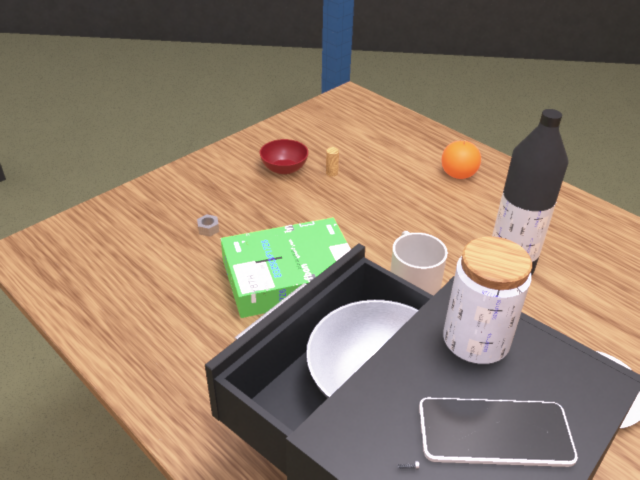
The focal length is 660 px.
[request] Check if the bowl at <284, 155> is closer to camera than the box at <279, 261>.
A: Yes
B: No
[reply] B
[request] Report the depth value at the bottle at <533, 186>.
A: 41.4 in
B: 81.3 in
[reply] A
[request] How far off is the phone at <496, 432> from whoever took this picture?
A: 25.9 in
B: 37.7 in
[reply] A
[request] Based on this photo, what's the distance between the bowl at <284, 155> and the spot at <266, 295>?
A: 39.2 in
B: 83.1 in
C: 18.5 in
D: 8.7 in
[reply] C
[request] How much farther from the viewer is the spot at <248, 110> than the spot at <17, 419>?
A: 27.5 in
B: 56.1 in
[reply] B
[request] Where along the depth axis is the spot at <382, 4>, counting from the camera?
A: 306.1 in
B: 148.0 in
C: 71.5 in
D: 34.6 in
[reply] B
